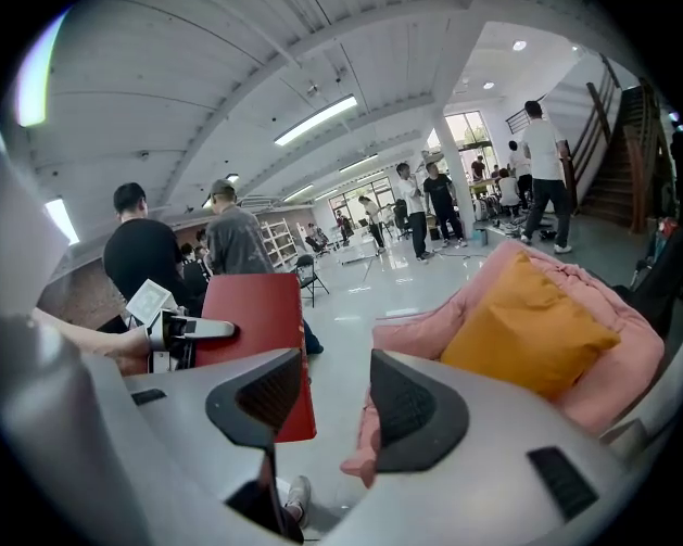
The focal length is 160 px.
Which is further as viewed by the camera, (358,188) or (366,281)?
(358,188)

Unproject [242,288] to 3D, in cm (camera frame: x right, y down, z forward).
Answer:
(-17.2, 2.7, 26.0)

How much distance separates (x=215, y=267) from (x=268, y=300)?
3.112ft

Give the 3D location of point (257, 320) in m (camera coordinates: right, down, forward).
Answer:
(-0.133, 0.077, 0.239)

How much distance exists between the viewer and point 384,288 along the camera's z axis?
2421 mm

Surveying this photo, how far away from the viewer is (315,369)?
1384 millimetres

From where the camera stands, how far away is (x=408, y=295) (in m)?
2.01

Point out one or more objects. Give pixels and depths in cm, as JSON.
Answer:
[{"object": "book", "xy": [258, 320], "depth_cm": 23.9}]

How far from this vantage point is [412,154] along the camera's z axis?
431.8cm

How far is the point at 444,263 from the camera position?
2.42 metres

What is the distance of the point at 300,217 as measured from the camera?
4.88 m

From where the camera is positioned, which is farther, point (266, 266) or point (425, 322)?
point (266, 266)

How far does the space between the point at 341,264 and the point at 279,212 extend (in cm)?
263.1

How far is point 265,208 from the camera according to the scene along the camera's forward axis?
4727 millimetres

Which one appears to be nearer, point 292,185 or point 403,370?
point 403,370

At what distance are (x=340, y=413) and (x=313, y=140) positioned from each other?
4.11 m

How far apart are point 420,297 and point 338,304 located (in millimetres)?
1170

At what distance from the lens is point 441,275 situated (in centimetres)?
213.1
